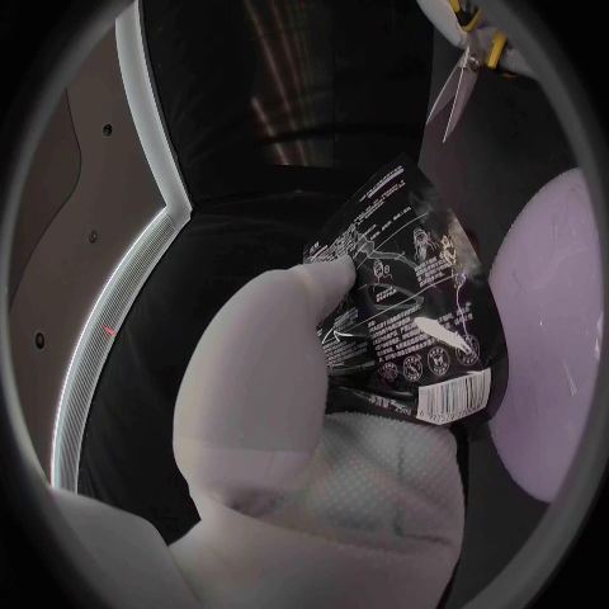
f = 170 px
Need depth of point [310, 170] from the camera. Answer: 103 cm
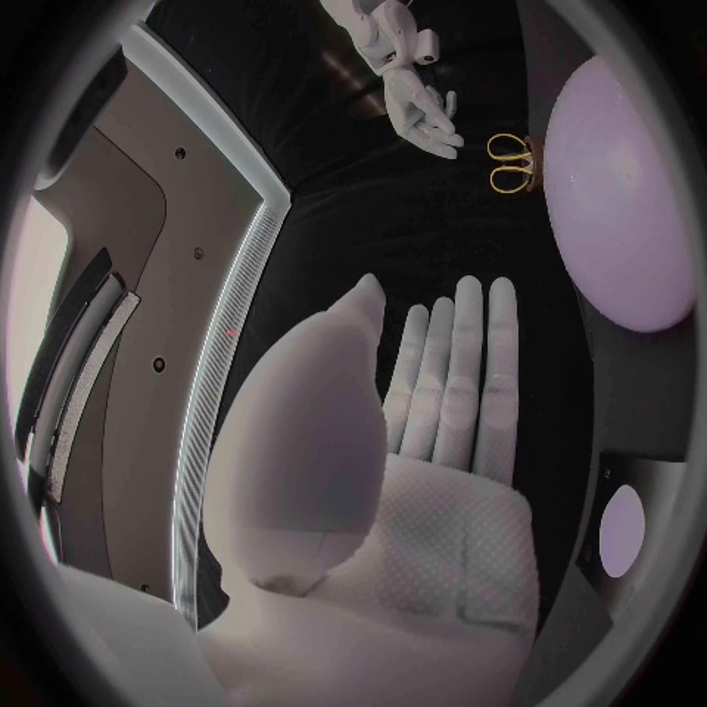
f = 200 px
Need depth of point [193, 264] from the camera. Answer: 93 cm
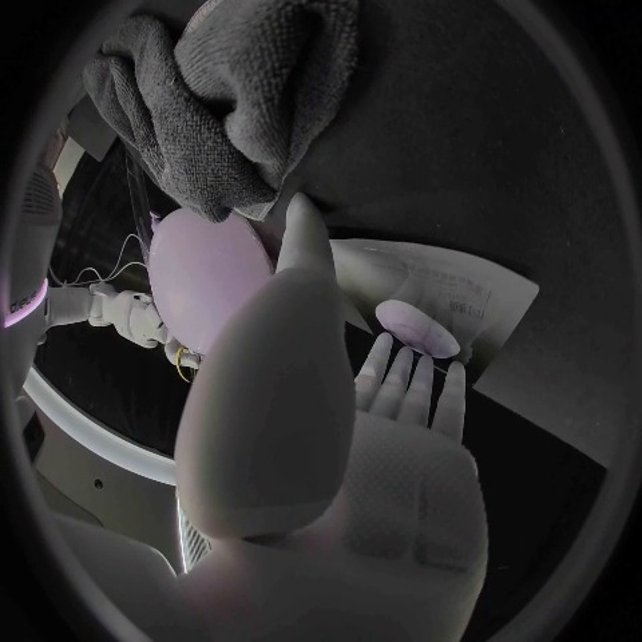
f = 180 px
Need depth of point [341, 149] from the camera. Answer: 7 cm
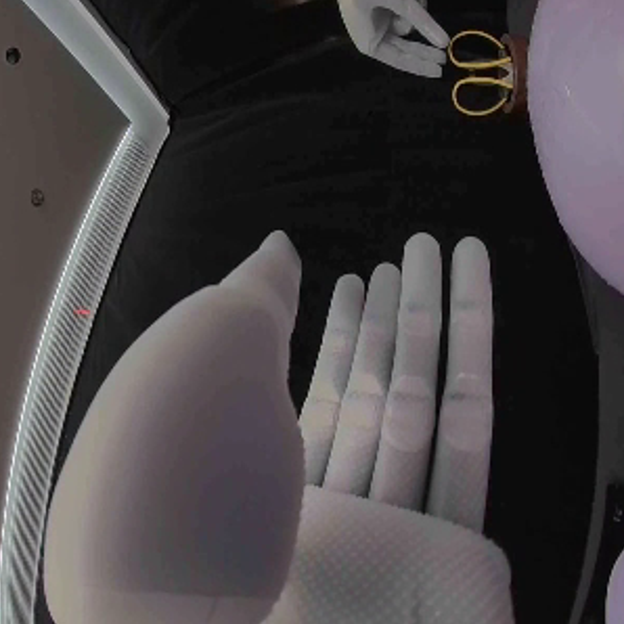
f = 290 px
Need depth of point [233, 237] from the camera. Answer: 94 cm
